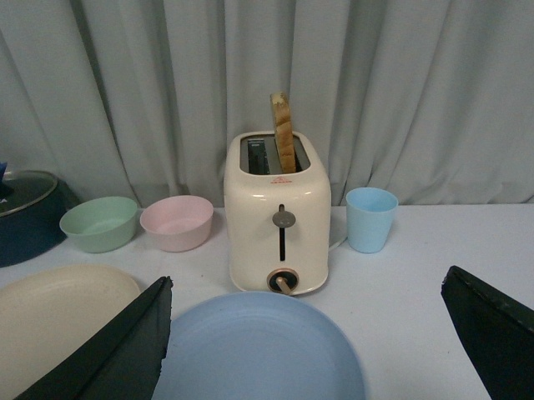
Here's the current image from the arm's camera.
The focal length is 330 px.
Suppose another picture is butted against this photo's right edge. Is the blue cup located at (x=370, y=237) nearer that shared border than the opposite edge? Yes
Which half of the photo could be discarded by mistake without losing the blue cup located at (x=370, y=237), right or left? Left
